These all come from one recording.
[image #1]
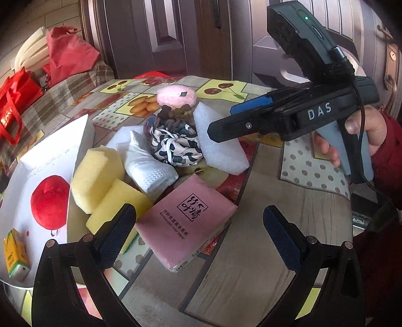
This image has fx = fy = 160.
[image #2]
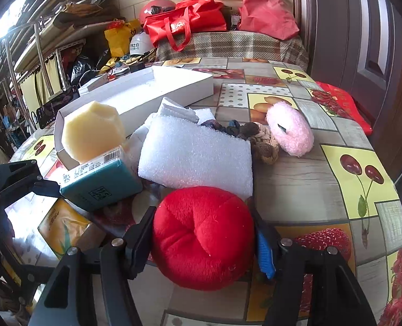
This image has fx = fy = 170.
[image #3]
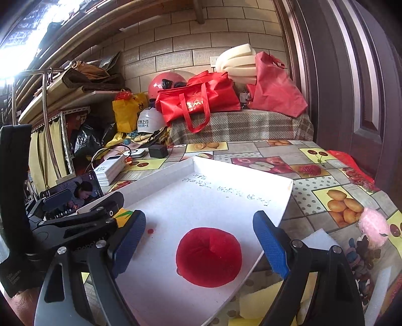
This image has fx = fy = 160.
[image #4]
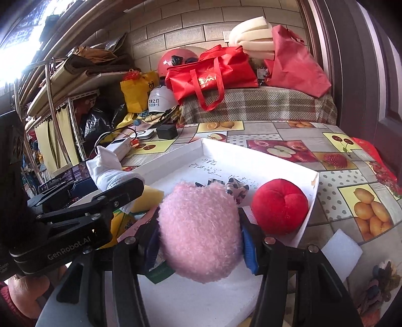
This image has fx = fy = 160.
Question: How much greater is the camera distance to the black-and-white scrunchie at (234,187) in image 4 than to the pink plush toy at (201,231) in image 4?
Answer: 11.0 centimeters

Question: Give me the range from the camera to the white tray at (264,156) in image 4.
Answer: 23.7 centimeters

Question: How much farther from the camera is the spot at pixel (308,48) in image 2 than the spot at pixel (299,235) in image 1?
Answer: 45.5 centimeters

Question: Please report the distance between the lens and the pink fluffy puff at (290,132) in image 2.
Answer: 15.1 centimeters

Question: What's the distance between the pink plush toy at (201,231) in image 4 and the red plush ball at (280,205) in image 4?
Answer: 9.5 centimeters

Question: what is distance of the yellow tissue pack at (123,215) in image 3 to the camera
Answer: 20.6 centimeters

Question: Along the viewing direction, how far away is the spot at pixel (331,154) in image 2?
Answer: 17.4 centimeters

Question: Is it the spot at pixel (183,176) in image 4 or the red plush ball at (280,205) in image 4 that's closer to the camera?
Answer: the red plush ball at (280,205) in image 4

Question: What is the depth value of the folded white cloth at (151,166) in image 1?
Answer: 14.0 centimeters

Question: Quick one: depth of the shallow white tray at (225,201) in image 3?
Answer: 27.8 centimeters

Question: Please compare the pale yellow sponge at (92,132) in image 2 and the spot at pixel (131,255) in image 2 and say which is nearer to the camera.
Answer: the spot at pixel (131,255) in image 2

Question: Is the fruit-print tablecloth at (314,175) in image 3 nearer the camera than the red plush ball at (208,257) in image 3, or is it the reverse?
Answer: the red plush ball

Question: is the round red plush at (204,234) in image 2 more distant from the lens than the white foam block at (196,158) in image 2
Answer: no

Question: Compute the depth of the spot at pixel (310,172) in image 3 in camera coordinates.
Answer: 32.9 centimeters

